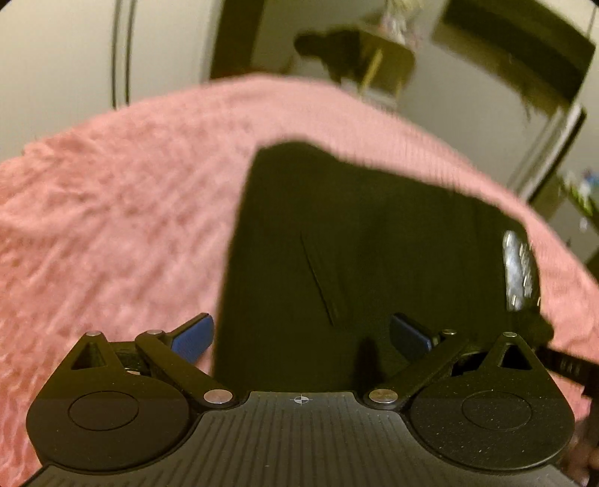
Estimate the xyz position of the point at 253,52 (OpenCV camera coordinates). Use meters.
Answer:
(-0.442, -1.858, 2.130)

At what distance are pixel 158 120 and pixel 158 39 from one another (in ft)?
3.192

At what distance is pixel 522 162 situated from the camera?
1423 mm

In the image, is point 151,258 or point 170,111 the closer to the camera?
point 151,258

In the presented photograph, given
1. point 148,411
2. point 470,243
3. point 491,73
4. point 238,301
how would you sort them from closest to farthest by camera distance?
point 148,411, point 238,301, point 470,243, point 491,73

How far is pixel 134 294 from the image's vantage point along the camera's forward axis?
18.1 centimetres

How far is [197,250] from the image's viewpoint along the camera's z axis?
0.720ft

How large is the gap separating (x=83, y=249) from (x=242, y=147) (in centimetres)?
22.3

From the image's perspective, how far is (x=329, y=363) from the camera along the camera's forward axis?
0.529 ft

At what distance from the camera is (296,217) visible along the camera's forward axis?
237mm

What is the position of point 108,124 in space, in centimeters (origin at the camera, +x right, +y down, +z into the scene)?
(-28.2, -18.8, 31.6)

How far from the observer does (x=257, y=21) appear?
189.5 cm

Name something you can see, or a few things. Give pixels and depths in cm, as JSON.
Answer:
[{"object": "pink ribbed blanket", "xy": [112, 206], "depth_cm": 22.0}]

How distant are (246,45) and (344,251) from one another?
8.820 ft

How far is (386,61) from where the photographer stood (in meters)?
1.544

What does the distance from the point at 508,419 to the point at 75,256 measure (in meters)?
0.274

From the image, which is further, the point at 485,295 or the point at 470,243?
the point at 470,243

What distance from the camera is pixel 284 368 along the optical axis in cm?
15.7
